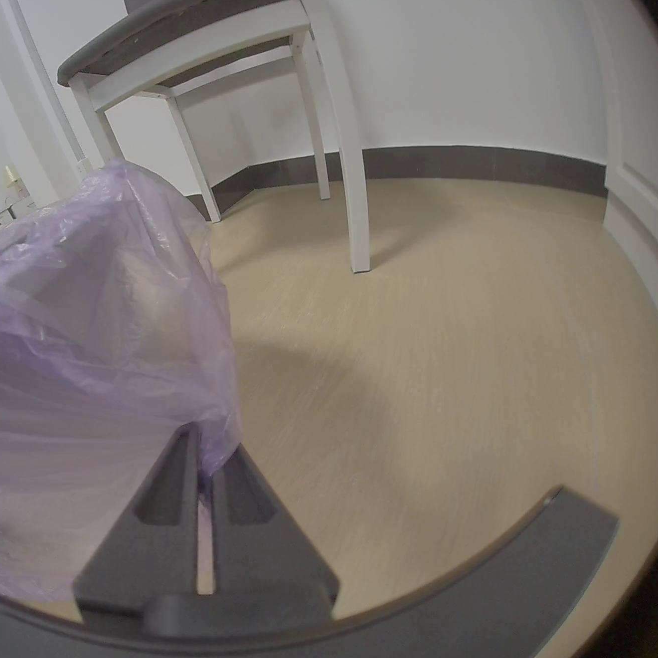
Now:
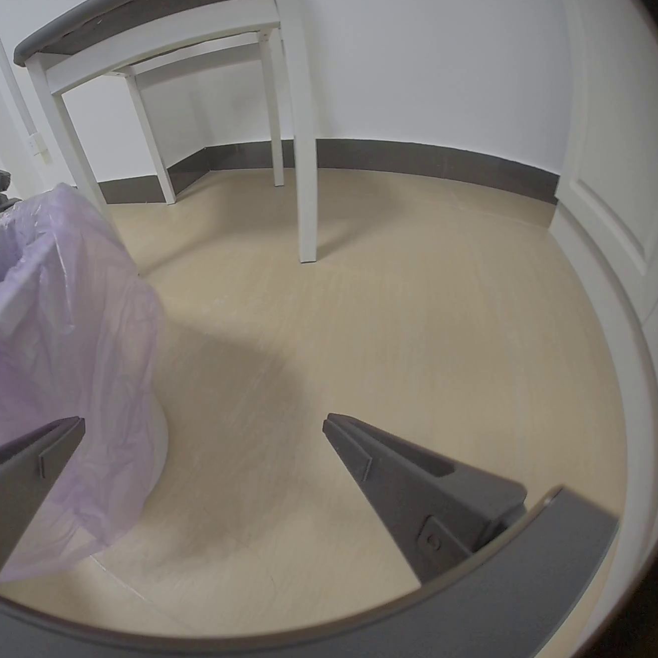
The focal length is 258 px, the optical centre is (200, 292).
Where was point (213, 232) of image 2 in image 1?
[260, 247]
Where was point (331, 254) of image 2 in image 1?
[385, 263]
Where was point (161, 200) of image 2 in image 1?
[206, 218]
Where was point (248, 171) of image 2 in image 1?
[293, 187]
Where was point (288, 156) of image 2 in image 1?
[334, 169]
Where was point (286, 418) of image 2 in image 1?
[343, 440]
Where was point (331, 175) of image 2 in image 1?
[380, 185]
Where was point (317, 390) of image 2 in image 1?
[378, 406]
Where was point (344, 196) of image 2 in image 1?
[394, 204]
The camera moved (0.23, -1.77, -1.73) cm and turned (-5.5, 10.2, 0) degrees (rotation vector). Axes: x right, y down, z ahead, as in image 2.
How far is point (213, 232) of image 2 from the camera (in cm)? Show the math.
Same point in image 1: (260, 247)
Lens distortion: small
Without the rotation = (260, 247) rotated by (5.5, -10.2, 0) degrees = (214, 222)
Parallax in y = 222 - 232 = -10 px
Pixels from centre = 222 - 292 = -70 px
Depth = (focal length · move down - pixels from centre · move ahead) / parallax = (258 · (-1.77) - (-70) · (-1.73)) / (-10) = (-456.66 - 121.1) / (-10) = -577.76 / (-10) = 57.8 cm
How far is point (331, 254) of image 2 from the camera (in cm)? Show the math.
Same point in image 1: (385, 263)
Lens distortion: too large to triangulate
Depth ≈ 41.4 cm
